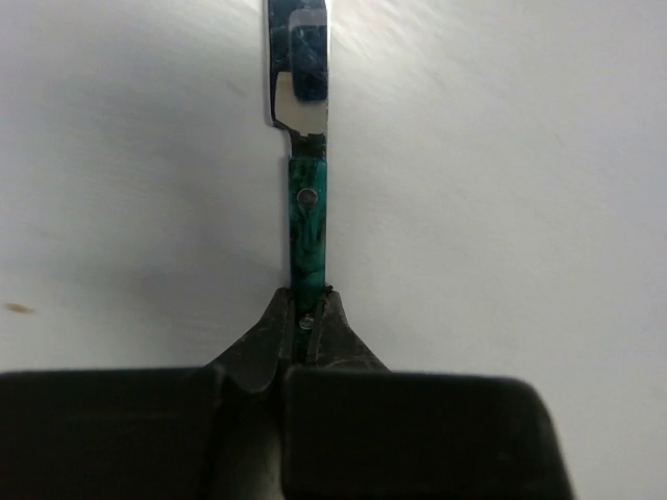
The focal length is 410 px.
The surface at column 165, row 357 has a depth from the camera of 6 in.
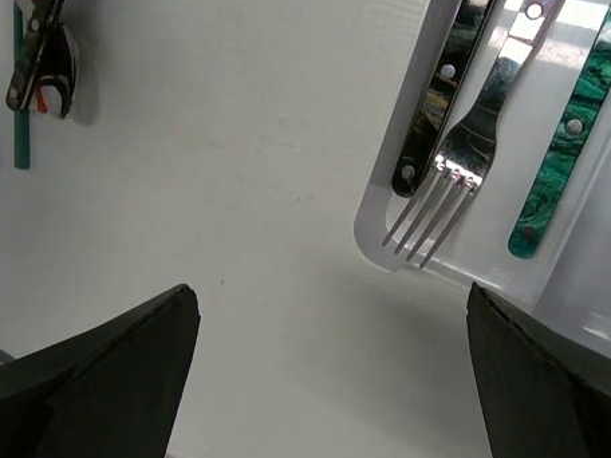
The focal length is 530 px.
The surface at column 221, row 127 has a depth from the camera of 11 in.
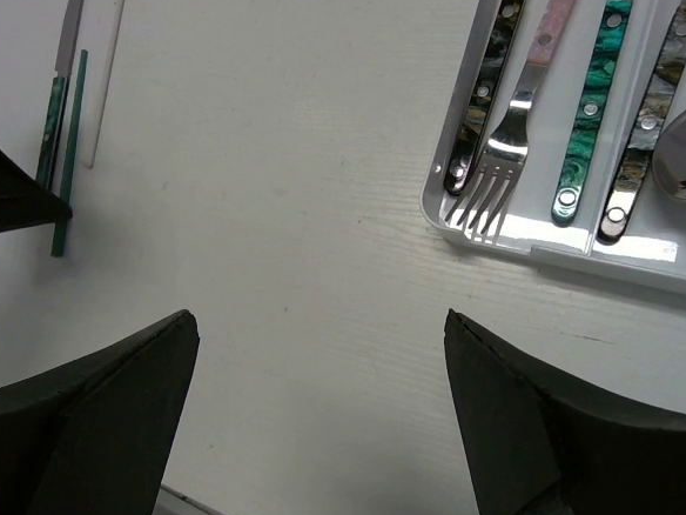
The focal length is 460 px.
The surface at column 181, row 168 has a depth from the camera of 14 in.
